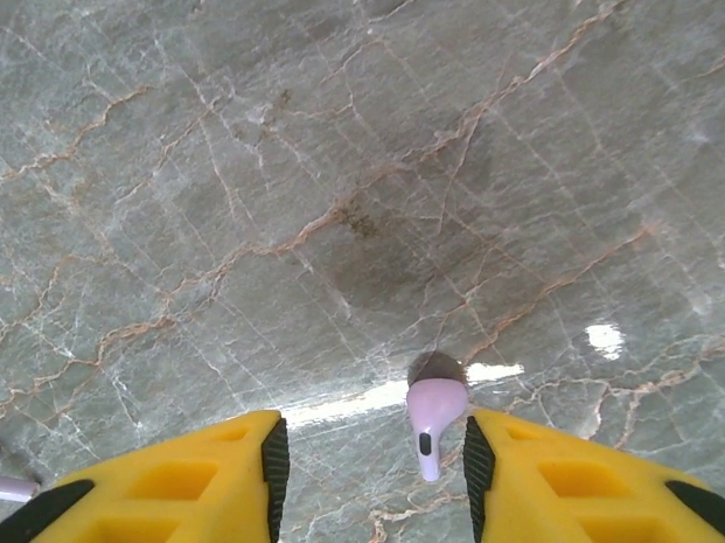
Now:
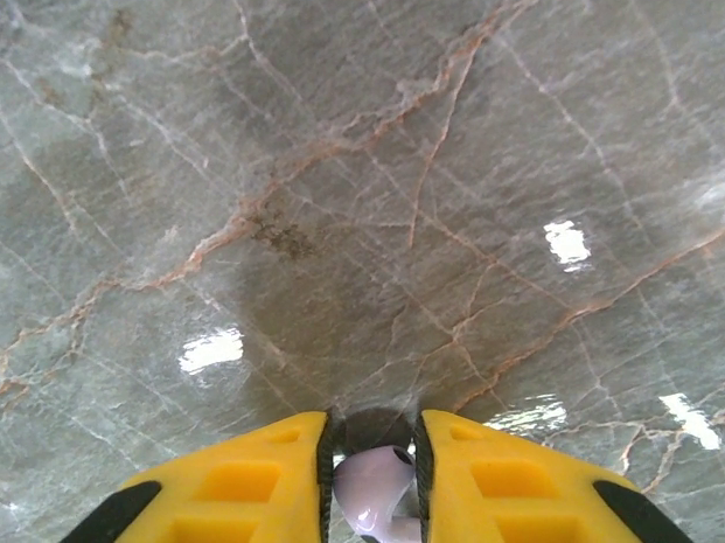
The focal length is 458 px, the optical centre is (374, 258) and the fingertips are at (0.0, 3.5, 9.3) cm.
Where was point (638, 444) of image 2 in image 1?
[606, 400]
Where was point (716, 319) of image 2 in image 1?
[649, 296]
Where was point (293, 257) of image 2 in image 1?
[364, 237]
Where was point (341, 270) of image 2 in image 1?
[393, 247]
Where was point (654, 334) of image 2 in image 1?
[607, 306]
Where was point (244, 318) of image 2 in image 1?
[327, 278]
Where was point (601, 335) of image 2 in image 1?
[569, 304]
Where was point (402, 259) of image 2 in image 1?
[433, 241]
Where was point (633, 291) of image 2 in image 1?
[588, 271]
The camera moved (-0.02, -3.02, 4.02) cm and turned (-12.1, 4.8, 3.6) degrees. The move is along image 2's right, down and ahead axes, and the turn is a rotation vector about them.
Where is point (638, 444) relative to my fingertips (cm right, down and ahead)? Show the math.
Match in image 1: (606, 400)
Lens distortion: small
Without the rotation = (606, 400) rotated by (12.1, -4.8, -3.6) degrees = (557, 283)
Parallax in y = 283 - 444 = -161 px
Pixels from centre = 283 - 258 = 25 px
Depth = (focal length * move down - pixels from centre * move ahead) / parallax = (458 * (-3.02) - 25 * 4.02) / (-161) = (-1383.16 - 100.5) / (-161) = -1483.66 / (-161) = 9.2 cm
Right of the camera = (x - centre x) * depth / focal length = (638 - 374) * 9.2 / 458 = 5.3 cm
Down from the camera = (y - centre y) * depth / focal length = (444 - 258) * 9.2 / 458 = 3.7 cm
From the fingertips = (right, down, depth) - fingertips = (5.3, 3.7, 9.2) - (0.0, 3.5, 9.3) = (5.3, 0.2, -0.1) cm
Would closing now pinch that exact spot? no
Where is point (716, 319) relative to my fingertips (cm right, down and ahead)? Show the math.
Match in image 1: (649, 296)
Lens distortion: small
Without the rotation = (649, 296) rotated by (12.1, -4.8, -3.6) degrees = (600, 184)
Parallax in y = 184 - 319 = -135 px
Pixels from centre = 184 - 258 = -74 px
Depth = (focal length * move down - pixels from centre * move ahead) / parallax = (458 * (-3.02) - (-74) * 4.02) / (-135) = (-1383.16 - (-297.48)) / (-135) = -1085.68 / (-135) = 8.0 cm
Right of the camera = (x - centre x) * depth / focal length = (716 - 374) * 8.0 / 458 = 6.0 cm
Down from the camera = (y - centre y) * depth / focal length = (319 - 258) * 8.0 / 458 = 1.1 cm
From the fingertips = (right, down, depth) - fingertips = (6.0, 1.1, 8.0) - (0.0, 3.5, 9.3) = (6.0, -2.4, -1.3) cm
Would closing now pinch that exact spot? no
